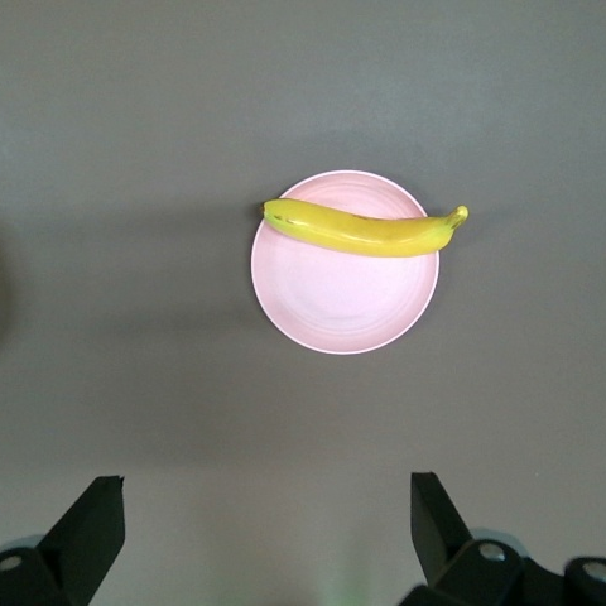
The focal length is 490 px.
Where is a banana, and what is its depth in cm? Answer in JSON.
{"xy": [314, 224], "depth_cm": 47.8}
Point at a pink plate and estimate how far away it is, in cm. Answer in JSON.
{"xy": [337, 302], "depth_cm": 54.5}
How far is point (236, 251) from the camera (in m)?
0.537
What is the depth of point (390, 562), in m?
0.649
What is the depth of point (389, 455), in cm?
60.3
